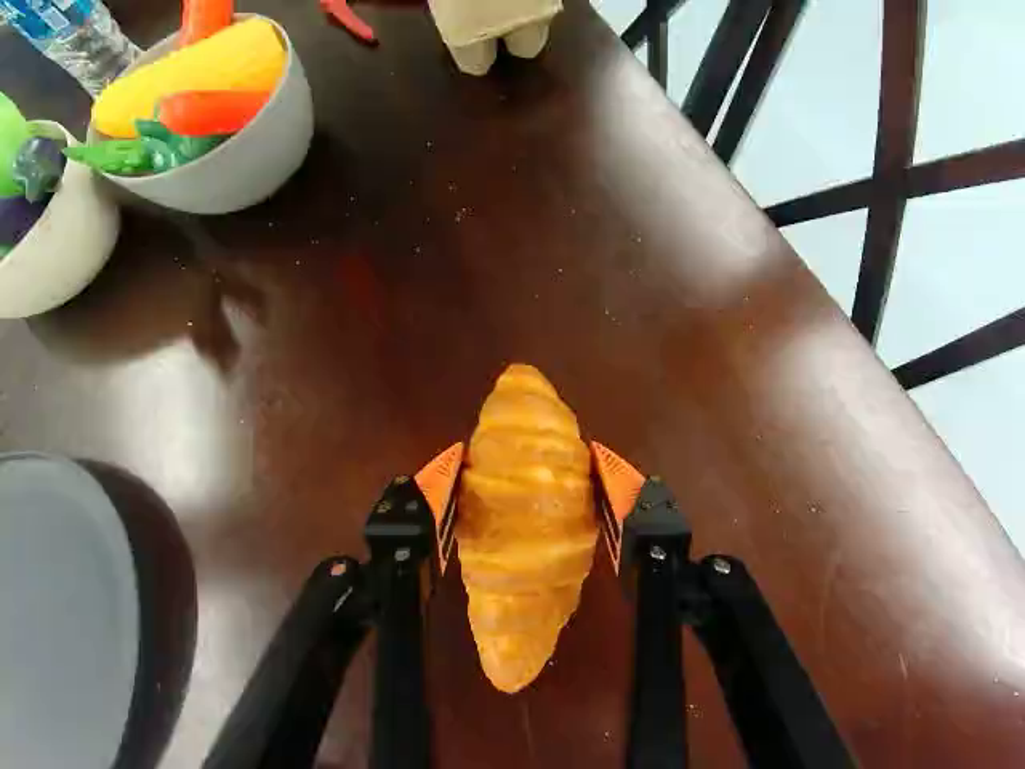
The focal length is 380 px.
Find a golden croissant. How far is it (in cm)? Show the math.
Position in the image: (522, 563)
Endpoints: (507, 370), (542, 666)
Size in the image = sqrt((542 - 507)^2 + (666 - 370)^2) = 298 px
Physical size: about 13.2 cm
Depth = focal length * physical size / size in the image = 380 * 13.2 / 298 = 16.8 cm
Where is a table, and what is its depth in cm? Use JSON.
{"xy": [767, 529], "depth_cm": 19.8}
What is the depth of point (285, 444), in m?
0.244
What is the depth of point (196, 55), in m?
0.260
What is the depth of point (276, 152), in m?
0.269
